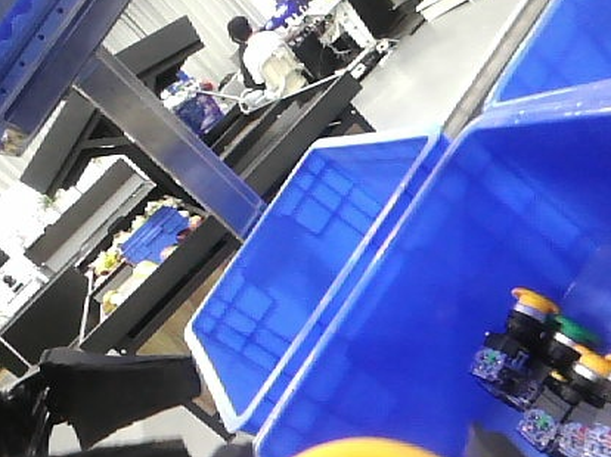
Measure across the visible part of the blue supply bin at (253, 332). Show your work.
Real size ≈ 31.8 cm
Edges: (212, 392), (386, 136)
Apparent size = √((386 − 212)² + (392 − 136)²) = 310 px
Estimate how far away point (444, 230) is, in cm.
57.2
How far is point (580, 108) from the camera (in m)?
0.440
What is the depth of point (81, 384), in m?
0.374
